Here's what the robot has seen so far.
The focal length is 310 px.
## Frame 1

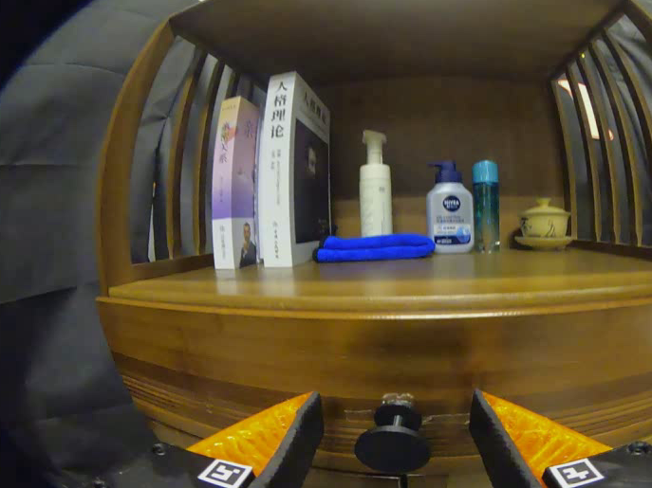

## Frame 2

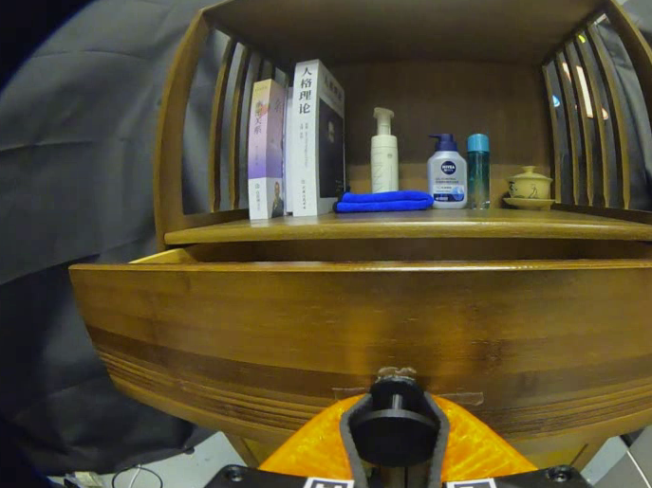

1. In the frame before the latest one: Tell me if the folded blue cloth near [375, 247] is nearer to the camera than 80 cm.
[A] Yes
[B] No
A
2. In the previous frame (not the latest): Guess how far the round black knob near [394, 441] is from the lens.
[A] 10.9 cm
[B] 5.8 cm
A
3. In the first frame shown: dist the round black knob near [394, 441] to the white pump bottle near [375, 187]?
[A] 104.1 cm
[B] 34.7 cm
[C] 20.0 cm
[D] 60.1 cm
B
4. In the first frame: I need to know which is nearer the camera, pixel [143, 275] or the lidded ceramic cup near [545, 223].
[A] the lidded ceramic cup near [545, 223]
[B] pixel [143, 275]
B
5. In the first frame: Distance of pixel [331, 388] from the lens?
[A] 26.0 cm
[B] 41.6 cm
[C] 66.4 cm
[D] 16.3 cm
D
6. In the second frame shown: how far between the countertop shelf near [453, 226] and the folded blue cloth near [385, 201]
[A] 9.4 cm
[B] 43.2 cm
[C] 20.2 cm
C
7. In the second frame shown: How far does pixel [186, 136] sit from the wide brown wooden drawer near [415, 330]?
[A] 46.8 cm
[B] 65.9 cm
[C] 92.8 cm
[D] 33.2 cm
C
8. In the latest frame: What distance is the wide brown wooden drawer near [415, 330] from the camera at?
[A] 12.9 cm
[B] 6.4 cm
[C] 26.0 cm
A
